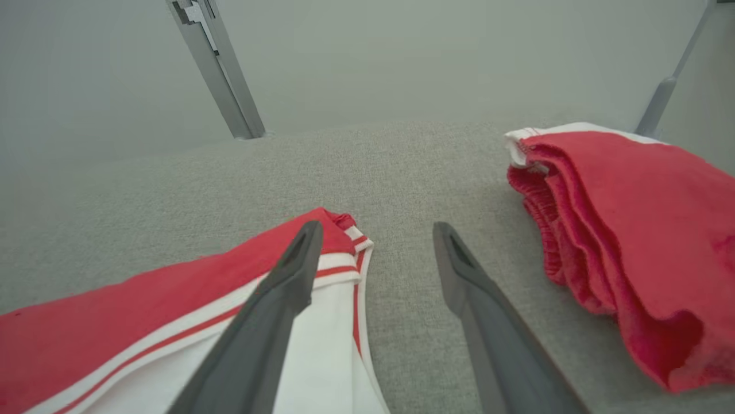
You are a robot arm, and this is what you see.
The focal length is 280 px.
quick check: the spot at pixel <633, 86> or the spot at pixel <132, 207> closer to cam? Between the spot at pixel <633, 86> and the spot at pixel <132, 207>, the one that comes first in depth is the spot at pixel <132, 207>.
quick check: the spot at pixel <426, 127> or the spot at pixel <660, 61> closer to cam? Between the spot at pixel <426, 127> and the spot at pixel <660, 61>, the one that comes first in depth is the spot at pixel <426, 127>.
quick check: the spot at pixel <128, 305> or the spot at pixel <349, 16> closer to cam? Between the spot at pixel <128, 305> and the spot at pixel <349, 16>, the one that comes first in depth is the spot at pixel <128, 305>.
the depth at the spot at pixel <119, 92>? The picture puts the spot at pixel <119, 92> at a depth of 55.6 cm.
